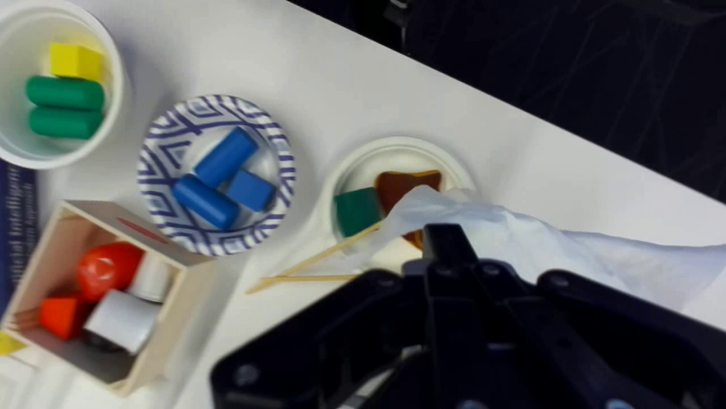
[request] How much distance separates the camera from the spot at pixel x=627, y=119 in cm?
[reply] 118.2 cm
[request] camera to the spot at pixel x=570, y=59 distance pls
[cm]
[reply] 120.0 cm
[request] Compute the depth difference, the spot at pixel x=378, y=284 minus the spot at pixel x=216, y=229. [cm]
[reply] -29.1 cm
